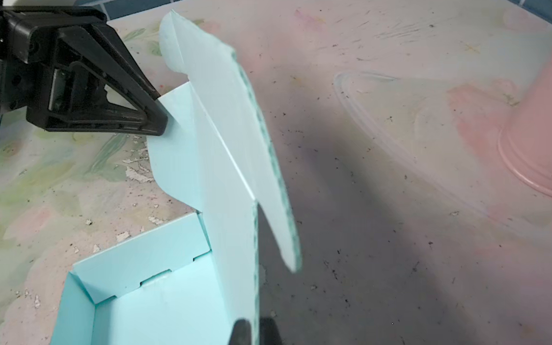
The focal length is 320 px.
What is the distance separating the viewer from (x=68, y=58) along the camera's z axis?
0.622 ft

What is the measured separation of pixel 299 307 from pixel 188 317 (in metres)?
0.083

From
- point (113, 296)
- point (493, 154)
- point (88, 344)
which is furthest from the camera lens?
point (493, 154)

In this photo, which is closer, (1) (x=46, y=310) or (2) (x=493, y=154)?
(1) (x=46, y=310)

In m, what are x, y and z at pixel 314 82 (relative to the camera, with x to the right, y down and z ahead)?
(0.047, -0.104, 0.405)

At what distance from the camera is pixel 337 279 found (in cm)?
26.7

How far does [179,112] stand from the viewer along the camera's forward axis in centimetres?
21.5

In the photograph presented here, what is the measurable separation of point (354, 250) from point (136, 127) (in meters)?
0.194

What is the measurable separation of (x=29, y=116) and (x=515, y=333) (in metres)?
0.356

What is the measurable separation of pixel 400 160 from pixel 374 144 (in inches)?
1.15

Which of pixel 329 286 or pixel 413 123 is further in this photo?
pixel 413 123

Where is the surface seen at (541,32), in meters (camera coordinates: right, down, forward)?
(0.338, -0.170, 0.437)

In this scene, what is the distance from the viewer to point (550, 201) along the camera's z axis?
0.981 ft

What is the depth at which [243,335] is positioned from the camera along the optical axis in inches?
3.48

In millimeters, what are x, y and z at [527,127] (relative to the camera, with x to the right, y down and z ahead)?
(211, -37, 293)

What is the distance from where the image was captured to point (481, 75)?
0.395 m

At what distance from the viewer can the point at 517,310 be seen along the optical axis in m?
0.252

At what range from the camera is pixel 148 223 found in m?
0.302

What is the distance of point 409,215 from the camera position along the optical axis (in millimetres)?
297

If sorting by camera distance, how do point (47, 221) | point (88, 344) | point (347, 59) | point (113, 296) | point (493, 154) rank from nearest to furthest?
point (88, 344)
point (113, 296)
point (47, 221)
point (493, 154)
point (347, 59)

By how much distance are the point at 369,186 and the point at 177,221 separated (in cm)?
17.7

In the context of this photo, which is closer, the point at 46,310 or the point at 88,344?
the point at 88,344

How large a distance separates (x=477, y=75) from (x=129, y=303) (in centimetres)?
42.9
